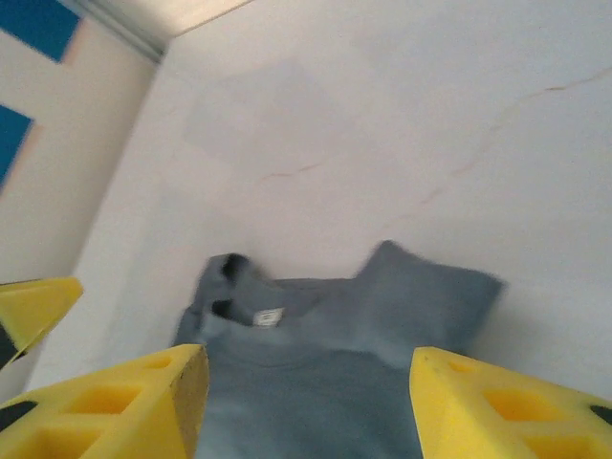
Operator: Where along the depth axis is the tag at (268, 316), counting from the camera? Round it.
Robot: 28 cm.
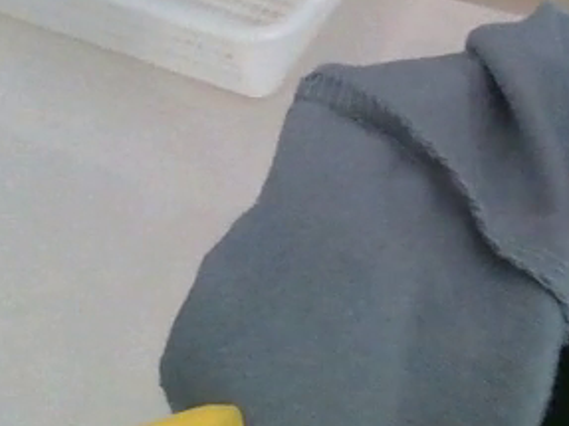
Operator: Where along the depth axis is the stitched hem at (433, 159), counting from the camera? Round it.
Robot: 13 cm.
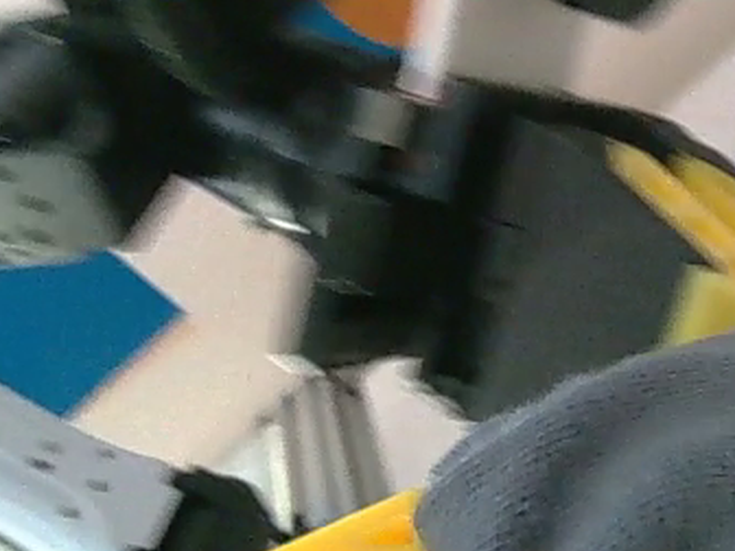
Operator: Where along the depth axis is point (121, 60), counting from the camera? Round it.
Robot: 23 cm.
